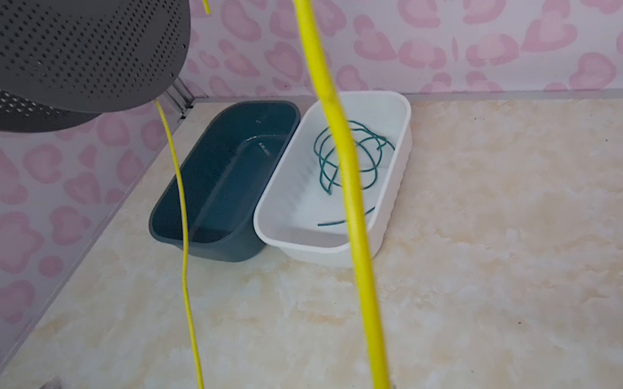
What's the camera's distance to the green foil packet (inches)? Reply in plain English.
I don't see a green foil packet.
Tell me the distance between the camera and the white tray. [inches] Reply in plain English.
Its depth is about 17.8 inches.
